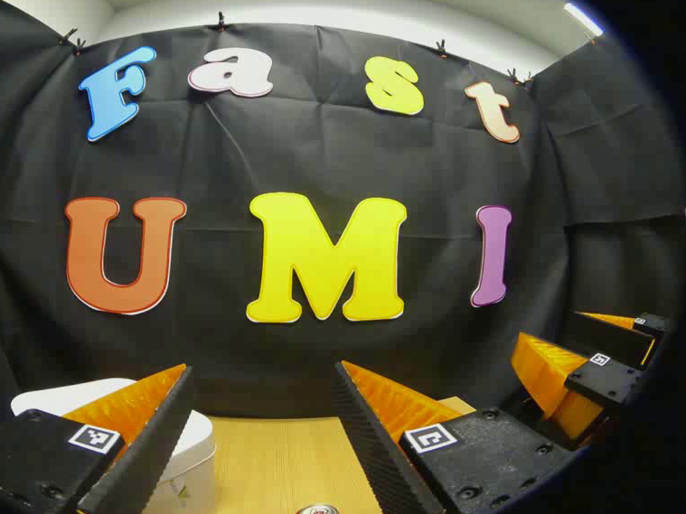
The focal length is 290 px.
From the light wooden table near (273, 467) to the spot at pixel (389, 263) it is 549 millimeters.
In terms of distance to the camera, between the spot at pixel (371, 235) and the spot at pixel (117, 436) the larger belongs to the spot at pixel (371, 235).
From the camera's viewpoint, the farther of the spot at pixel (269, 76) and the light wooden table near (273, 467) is the spot at pixel (269, 76).
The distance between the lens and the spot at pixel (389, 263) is 636 millimeters.
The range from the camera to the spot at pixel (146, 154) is 495 millimeters.
